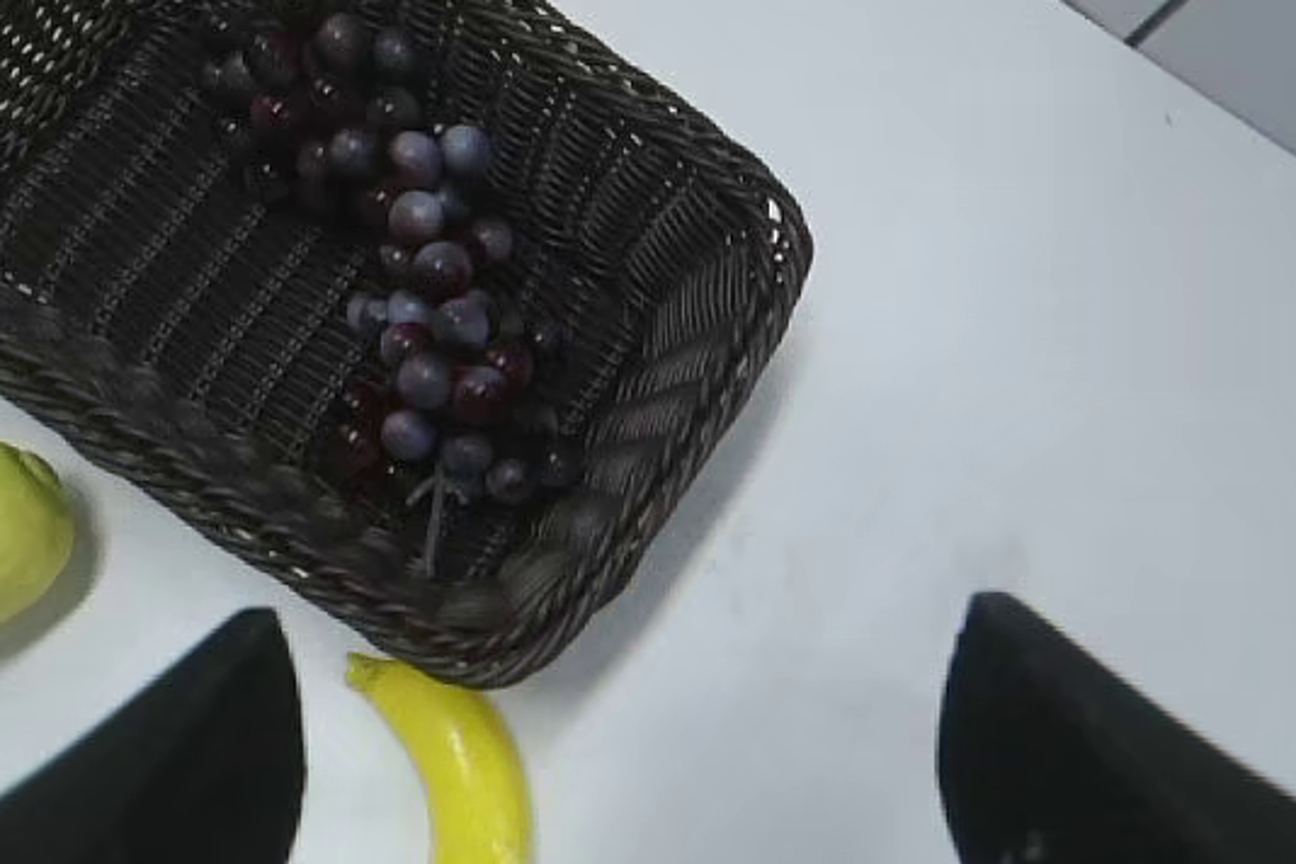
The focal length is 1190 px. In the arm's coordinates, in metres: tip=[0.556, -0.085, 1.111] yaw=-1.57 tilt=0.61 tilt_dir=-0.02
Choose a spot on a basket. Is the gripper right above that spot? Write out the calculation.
Basket: at (64, 236)
Where the gripper would land: (602, 682)
Gap right in the picture ~ -0.197 m
Gap up in the picture ~ 0.164 m
Picture right, in the arm's axes = (cos(yaw), sin(yaw)) = (cos(-1.57), sin(-1.57)) = (0.001, -1.000)
Picture up, in the arm's axes = (-sin(yaw), cos(yaw)) = (1.000, 0.001)
Move = gap right * picture right + gap up * picture up = -0.197 * (0.001, -1.000) + 0.164 * (1.000, 0.001) = (0.164, 0.197) m
Goal = tip + move = (0.556, -0.085) + (0.164, 0.197) = (0.720, 0.112) m
Length of the move = sqrt(0.164**2 + 0.197**2) = 0.256 m
Lined up (within 0.02 m)? 0.256 >= 0.02, so no
